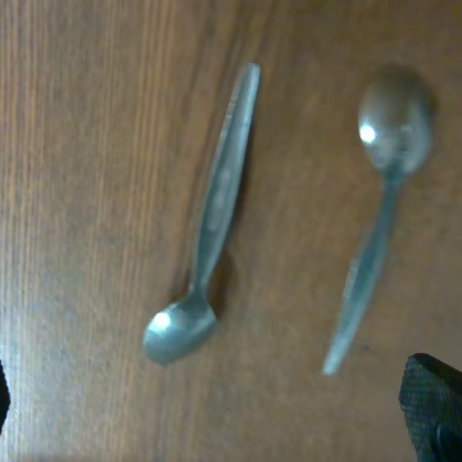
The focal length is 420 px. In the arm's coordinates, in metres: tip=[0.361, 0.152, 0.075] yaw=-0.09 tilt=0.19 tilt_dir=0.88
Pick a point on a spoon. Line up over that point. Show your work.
Spoon: at (395, 114)
Going straight down, the gripper lands at: (183, 252)
Offset right in the image ≈ 0.086 m
Offset up in the image ≈ 0.057 m
Image right, in the arm's axes = (cos(yaw), sin(yaw)) = (cos(-0.09), sin(-0.09)) = (0.996, -0.090)
Image up, in the arm's axes = (-sin(yaw), cos(yaw)) = (0.090, 0.996)
Move = offset right · image right + offset up · image up = 0.086 · (0.996, -0.090) + 0.057 · (0.090, 0.996) = (0.091, 0.049) m
New position = tip + move = (0.361, 0.152) + (0.091, 0.049) = (0.452, 0.201) m
Distance to move = √(0.091² + 0.049²) = 0.103 m
Already lined up (within 0.02 m)? 0.103 ≥ 0.02, so no
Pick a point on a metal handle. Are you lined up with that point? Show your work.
Metal handle: at (227, 164)
Going straight down, the gripper lands at: (183, 252)
Offset right in the image ≈ 0.018 m
Offset up in the image ≈ 0.038 m
Image right, in the arm's axes = (cos(yaw), sin(yaw)) = (cos(-0.09), sin(-0.09)) = (0.996, -0.090)
Image up, in the arm's axes = (-sin(yaw), cos(yaw)) = (0.090, 0.996)
Move = offset right · image right + offset up · image up = 0.018 · (0.996, -0.090) + 0.038 · (0.090, 0.996) = (0.021, 0.036) m
New position = tip + move = (0.361, 0.152) + (0.021, 0.036) = (0.382, 0.188) m
Distance to move = √(0.021² + 0.036²) = 0.042 m
Lined up (within 0.02 m)? 0.042 ≥ 0.02, so no
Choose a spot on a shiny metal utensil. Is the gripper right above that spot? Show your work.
Shiny metal utensil: at (182, 326)
Going straight down, the gripper lands at: (183, 252)
Offset right in the image ≈ -0.001 m
Offset up in the image ≈ -0.027 m
Image right, in the arm's axes = (cos(yaw), sin(yaw)) = (cos(-0.09), sin(-0.09)) = (0.996, -0.090)
Image up, in the arm's axes = (-sin(yaw), cos(yaw)) = (0.090, 0.996)
Move = offset right · image right + offset up · image up = -0.001 · (0.996, -0.090) + (-0.027) · (0.090, 0.996) = (-0.003, -0.027) m
New position = tip + move = (0.361, 0.152) + (-0.003, -0.027) = (0.358, 0.125) m
Distance to move = √((-0.003)² + (-0.027)²) = 0.027 m
Lined up (within 0.02 m)? 0.027 ≥ 0.02, so no
